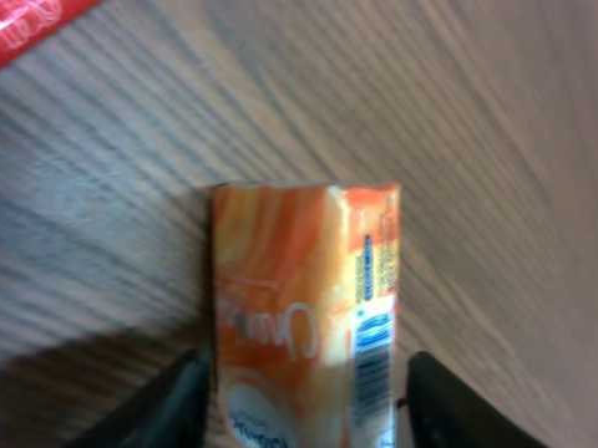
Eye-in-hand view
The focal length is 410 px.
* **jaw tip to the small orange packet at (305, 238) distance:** 3.3 centimetres
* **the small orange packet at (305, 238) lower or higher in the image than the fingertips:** higher
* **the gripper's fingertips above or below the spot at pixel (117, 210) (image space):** below
